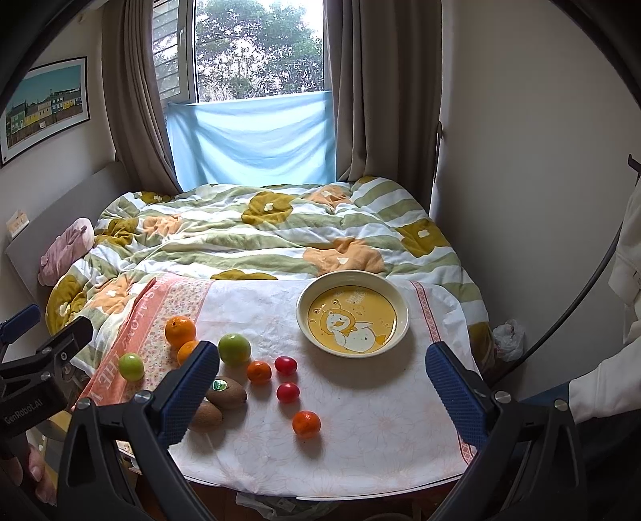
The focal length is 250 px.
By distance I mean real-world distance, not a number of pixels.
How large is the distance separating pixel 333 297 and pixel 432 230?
67.6 cm

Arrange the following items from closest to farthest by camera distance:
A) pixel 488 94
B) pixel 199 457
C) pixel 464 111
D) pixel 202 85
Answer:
pixel 199 457 → pixel 488 94 → pixel 464 111 → pixel 202 85

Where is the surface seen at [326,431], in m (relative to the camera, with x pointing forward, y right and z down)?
(0.289, 0.008, 0.216)

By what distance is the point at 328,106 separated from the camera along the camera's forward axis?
1.25m

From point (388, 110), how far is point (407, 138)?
232mm

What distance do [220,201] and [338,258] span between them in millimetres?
765

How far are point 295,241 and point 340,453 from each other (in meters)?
0.78

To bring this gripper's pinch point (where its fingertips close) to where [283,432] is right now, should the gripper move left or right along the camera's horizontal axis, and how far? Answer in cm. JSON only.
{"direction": "left", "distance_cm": 5.2}

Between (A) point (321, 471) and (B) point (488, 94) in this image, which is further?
(B) point (488, 94)

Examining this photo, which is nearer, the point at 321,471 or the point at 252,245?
the point at 321,471

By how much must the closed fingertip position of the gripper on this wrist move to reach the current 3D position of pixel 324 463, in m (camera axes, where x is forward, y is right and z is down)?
(0.123, 0.004, 0.211)

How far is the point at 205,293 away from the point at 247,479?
38.1cm

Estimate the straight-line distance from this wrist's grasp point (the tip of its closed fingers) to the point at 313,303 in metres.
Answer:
0.34

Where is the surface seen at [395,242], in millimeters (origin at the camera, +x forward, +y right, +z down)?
(890, 280, -121)

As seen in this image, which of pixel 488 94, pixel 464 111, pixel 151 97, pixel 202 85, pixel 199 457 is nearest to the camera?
pixel 199 457

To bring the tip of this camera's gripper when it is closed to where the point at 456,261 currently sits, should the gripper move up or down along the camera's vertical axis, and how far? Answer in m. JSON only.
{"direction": "up", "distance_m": 0.081}

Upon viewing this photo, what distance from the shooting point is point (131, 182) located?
4.167 feet

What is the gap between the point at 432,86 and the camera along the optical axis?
96.9 cm

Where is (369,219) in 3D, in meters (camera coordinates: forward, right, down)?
(0.975, 0.197, -0.224)

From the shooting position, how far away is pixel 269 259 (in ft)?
2.78

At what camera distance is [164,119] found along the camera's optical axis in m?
1.12

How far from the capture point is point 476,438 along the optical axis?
5.9 cm

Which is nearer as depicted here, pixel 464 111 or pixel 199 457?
pixel 199 457

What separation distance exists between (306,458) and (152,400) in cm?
28.1

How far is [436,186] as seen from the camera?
1.31m

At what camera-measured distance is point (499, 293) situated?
81.3cm

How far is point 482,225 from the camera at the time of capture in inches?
36.06
